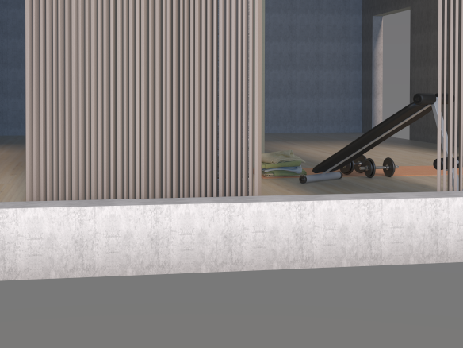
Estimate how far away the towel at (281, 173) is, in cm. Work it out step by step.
Edges: (261, 173), (305, 172)
Real size ≈ 39.5 cm
Size in pixels = √((305 − 261)² + (173 − 172)²) = 44 px
Focal length ≈ 700 px
Distance from the camera = focal length × real size / size in pixels = 700 × 39.5 / 44 = 628.4 cm
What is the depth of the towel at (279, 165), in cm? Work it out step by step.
Edges: (261, 166), (301, 164)
Real size ≈ 35.9 cm
Size in pixels = √((301 − 261)² + (166 − 164)²) = 40 px
Distance from the camera = focal length × real size / size in pixels = 700 × 35.9 / 40 = 628.2 cm
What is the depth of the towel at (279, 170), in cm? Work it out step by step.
Edges: (262, 170), (302, 170)
Real size ≈ 36.6 cm
Size in pixels = 302 − 262 = 40 px
Distance from the camera = focal length × real size / size in pixels = 700 × 36.6 / 40 = 640.5 cm
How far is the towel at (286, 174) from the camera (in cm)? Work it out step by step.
Edges: (262, 174), (305, 173)
Real size ≈ 39.2 cm
Size in pixels = √((305 − 262)² + (174 − 173)²) = 43 px
Distance from the camera = focal length × real size / size in pixels = 700 × 39.2 / 43 = 638.1 cm
